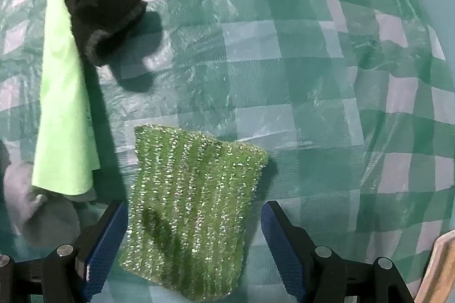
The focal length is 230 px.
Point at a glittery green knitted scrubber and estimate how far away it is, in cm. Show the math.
Location: (192, 222)
Opposite edges: (128, 200), (245, 227)
Span in pixels = sqrt((245 - 128)^2 + (227 - 200)^2) = 120 px
True span: about 7.2 cm
Depth = focal length * true span / span in pixels = 230 * 7.2 / 120 = 13.8 cm
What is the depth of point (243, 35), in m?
0.136
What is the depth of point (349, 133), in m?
0.125
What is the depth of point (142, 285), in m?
0.146
